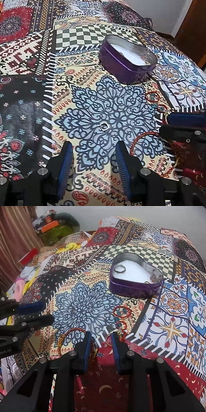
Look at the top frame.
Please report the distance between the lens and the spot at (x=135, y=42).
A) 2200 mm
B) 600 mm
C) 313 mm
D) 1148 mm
C
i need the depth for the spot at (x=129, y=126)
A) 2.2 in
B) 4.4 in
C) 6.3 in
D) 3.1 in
C
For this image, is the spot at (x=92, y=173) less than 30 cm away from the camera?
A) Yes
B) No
A
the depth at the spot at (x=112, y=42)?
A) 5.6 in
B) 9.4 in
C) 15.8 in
B
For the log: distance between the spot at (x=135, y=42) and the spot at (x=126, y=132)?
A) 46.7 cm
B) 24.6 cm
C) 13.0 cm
B
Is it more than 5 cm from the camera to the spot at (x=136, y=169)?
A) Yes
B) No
A
